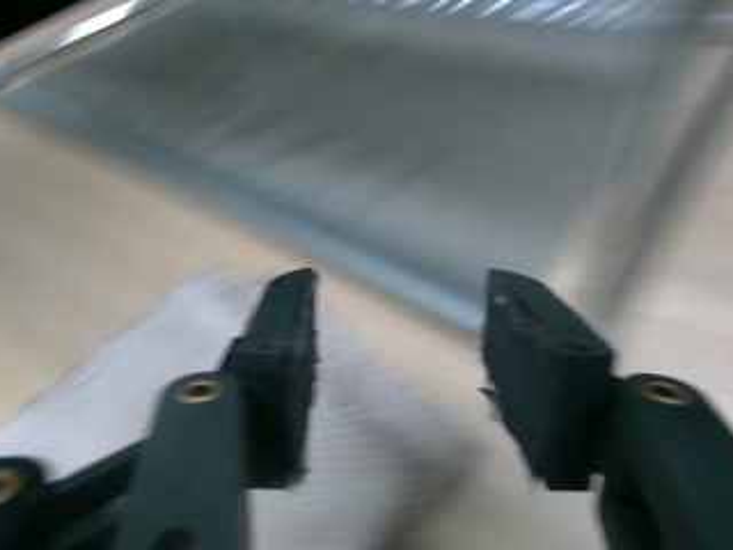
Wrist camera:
Give the pixel coordinates of the cloth.
(101,388)

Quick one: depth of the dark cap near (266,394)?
This image doesn't seem to have a dark cap in it.

distance from camera to point (239,232)?
23.6 centimetres.

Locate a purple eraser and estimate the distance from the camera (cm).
This image doesn't seem to have a purple eraser in it.

